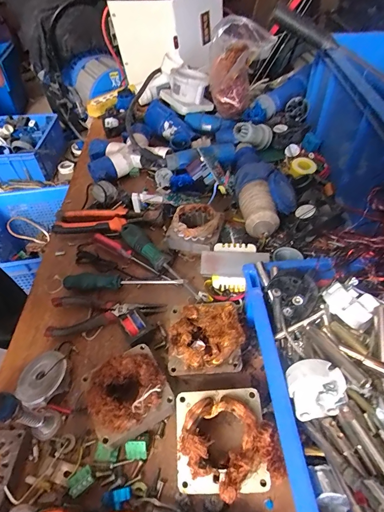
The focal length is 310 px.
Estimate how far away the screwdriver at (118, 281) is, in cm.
44.5
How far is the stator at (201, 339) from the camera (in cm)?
35.4
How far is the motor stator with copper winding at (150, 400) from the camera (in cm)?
32.7
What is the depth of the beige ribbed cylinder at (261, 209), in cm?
46.8
